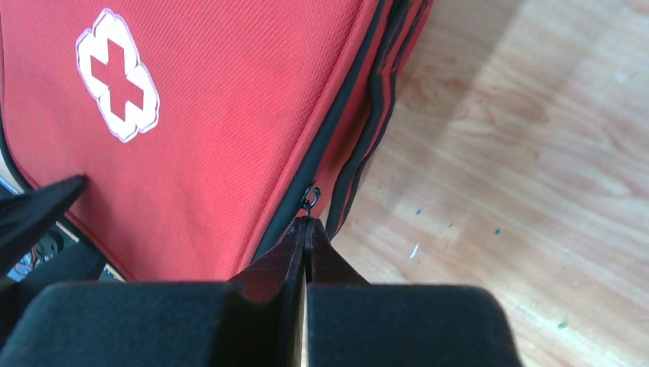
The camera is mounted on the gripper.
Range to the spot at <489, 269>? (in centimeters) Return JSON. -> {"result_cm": 20}
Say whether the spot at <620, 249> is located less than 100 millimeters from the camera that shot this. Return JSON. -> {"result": false}
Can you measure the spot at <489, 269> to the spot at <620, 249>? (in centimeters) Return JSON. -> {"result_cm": 6}
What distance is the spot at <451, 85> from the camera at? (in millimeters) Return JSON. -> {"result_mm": 178}
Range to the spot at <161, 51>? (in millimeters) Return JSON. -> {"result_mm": 148}
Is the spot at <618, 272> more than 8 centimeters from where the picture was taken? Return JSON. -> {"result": true}
